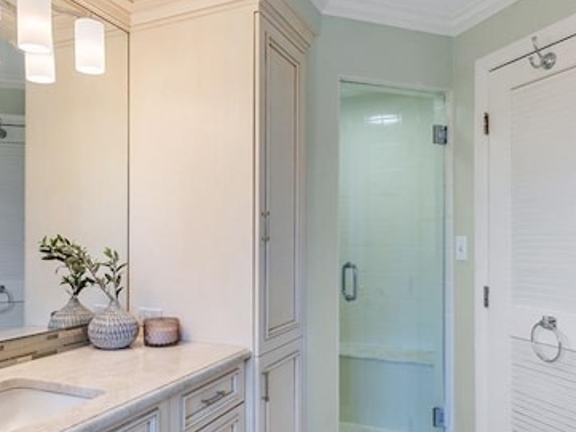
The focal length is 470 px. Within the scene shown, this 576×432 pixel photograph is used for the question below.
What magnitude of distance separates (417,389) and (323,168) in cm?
146

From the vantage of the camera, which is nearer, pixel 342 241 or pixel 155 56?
pixel 155 56

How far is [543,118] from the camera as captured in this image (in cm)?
203

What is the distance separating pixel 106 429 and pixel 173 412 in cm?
28

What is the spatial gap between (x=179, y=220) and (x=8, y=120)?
669 mm

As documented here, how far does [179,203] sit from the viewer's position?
1.85m

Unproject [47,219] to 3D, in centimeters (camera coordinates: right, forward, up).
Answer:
(-87, 168, -1)

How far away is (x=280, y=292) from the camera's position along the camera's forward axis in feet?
6.33

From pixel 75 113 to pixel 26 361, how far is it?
929 millimetres

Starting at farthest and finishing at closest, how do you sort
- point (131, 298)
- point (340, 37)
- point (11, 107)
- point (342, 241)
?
point (342, 241) > point (340, 37) > point (131, 298) > point (11, 107)

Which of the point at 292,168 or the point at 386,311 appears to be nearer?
the point at 292,168

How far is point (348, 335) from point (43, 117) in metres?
2.10

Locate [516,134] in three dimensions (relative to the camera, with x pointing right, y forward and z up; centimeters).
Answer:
(100, 214, 35)

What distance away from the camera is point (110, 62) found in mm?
1950

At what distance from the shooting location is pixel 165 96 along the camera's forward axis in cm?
190

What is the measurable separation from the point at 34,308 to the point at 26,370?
29 cm

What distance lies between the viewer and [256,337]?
173 cm

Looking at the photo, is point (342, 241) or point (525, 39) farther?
point (342, 241)

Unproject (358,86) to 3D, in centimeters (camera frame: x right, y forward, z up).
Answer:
(35, 247, 65)

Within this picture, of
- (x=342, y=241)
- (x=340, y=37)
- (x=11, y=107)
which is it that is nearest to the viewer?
(x=11, y=107)

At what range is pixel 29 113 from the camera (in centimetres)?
164

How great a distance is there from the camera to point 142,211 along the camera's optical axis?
1897 mm

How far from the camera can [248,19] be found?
1.79m
